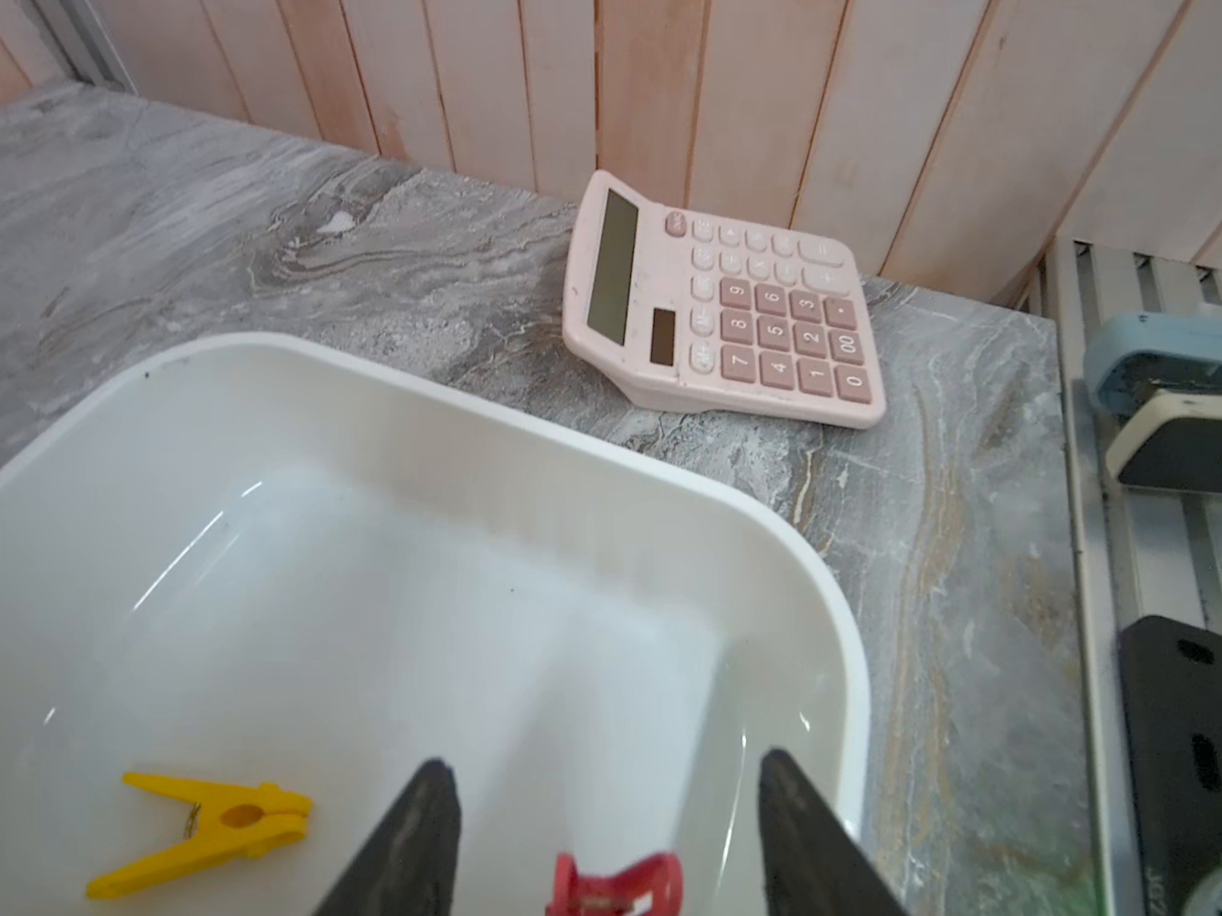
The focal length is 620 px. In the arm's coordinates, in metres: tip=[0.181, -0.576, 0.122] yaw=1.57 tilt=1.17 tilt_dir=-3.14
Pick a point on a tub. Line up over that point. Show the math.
Tub: at (410, 411)
Where the gripper would land: (616, 876)
Error right in the image ≈ -0.068 m
Error up in the image ≈ 0.118 m
Image right, in the arm's axes = (cos(yaw), sin(yaw)) = (cos(1.57), sin(1.57)) = (0.001, 1.000)
Image up, in the arm's axes = (-sin(yaw), cos(yaw)) = (-1.000, 0.001)
Move = error right * image right + error up * image up = -0.068 * (0.001, 1.000) + 0.118 * (-1.000, 0.001) = (-0.118, -0.068) m
Target = tip + move = (0.181, -0.576) + (-0.118, -0.068) = (0.063, -0.644) m
Length of the move = sqrt((-0.118)^2 + (-0.068)^2) = 0.136 m
Lined up already (within 0.02 m)? 0.136 >= 0.02, so no
